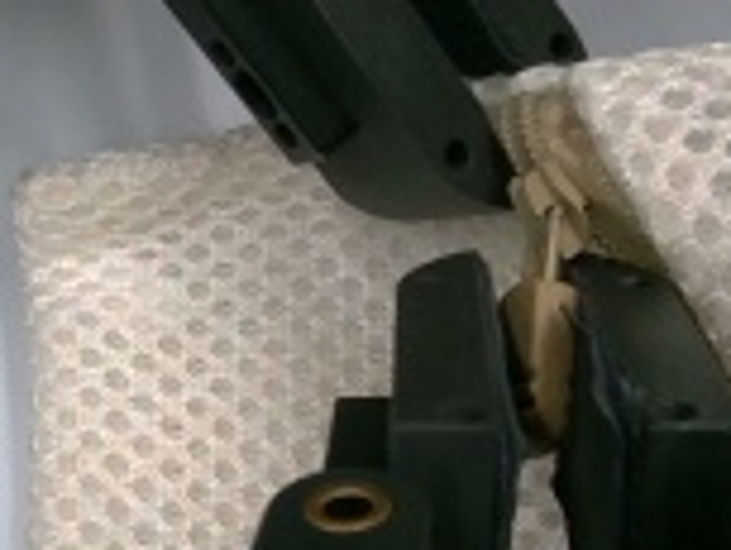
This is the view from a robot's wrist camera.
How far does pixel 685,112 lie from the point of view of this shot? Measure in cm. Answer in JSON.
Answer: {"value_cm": 8.8}
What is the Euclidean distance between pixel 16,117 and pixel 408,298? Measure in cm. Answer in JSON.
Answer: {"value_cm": 9.2}
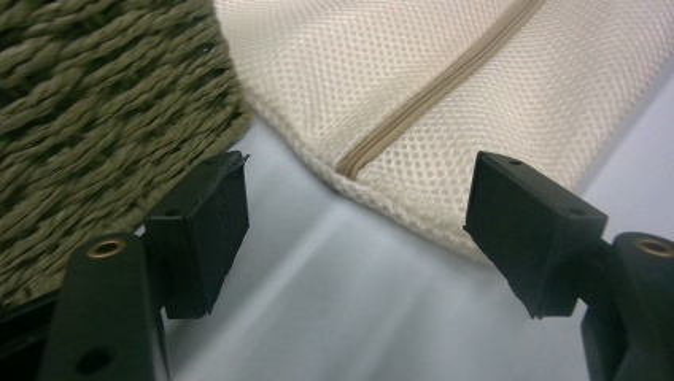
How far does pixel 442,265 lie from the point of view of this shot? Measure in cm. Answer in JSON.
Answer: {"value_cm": 12.3}
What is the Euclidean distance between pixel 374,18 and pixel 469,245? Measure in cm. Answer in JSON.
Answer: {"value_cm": 13.9}
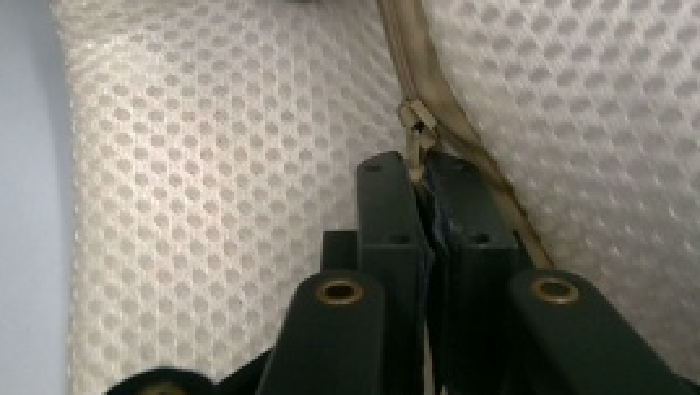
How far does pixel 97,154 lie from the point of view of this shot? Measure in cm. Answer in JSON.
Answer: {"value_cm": 11.9}
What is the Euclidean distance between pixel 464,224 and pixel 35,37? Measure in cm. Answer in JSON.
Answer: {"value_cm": 12.0}
